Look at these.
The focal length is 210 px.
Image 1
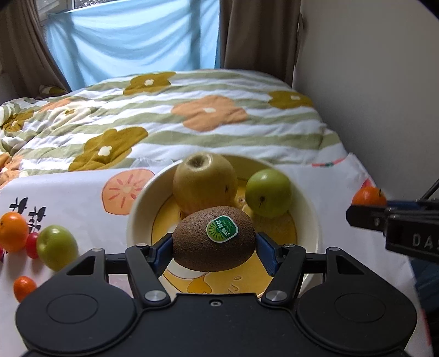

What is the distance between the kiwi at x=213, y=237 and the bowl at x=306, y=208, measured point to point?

5.4 inches

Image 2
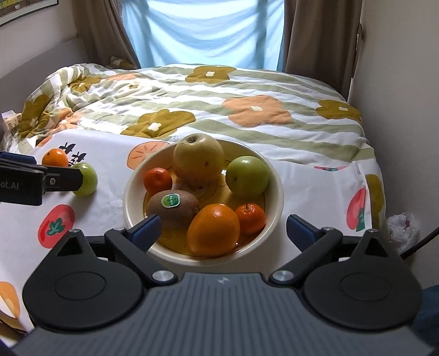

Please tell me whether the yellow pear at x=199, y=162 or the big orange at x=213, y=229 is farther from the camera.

the yellow pear

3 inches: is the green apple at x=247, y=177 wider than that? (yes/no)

no

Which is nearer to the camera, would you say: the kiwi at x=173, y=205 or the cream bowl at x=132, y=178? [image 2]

the kiwi

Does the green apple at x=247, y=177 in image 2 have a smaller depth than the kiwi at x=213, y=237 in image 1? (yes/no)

no

